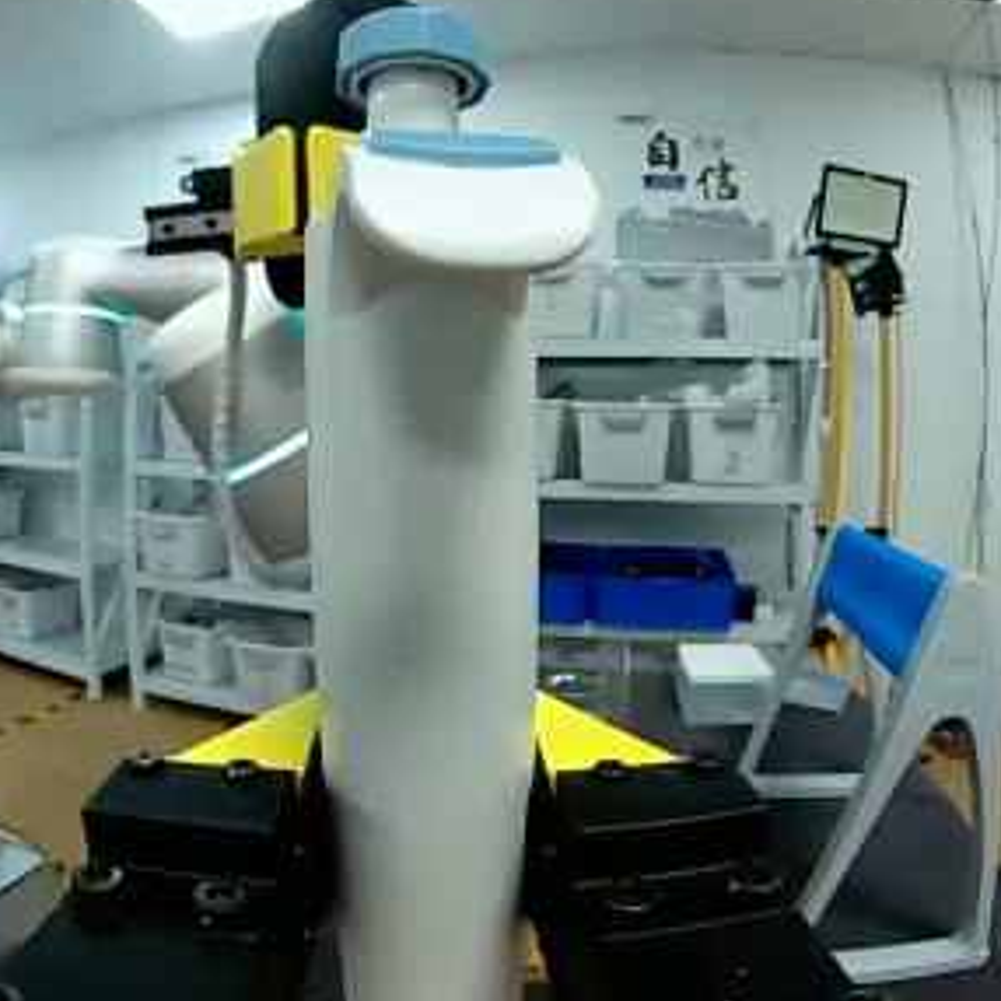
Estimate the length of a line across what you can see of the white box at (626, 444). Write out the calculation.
Physical span: about 25.1 cm
Edge pixels: (579, 444), (666, 444)
Span in pixels = 666 - 579 = 87 px
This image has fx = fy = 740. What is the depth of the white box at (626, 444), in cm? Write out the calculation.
Depth = focal length * physical span / span in pixels = 740 * 25.1 / 87 = 213.5 cm
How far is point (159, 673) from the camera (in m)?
2.66
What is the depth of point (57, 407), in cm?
265.6
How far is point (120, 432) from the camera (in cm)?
292.0
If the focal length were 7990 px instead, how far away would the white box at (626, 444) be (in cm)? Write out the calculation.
Depth = focal length * physical span / span in pixels = 7990 * 25.1 / 87 = 2305.2 cm
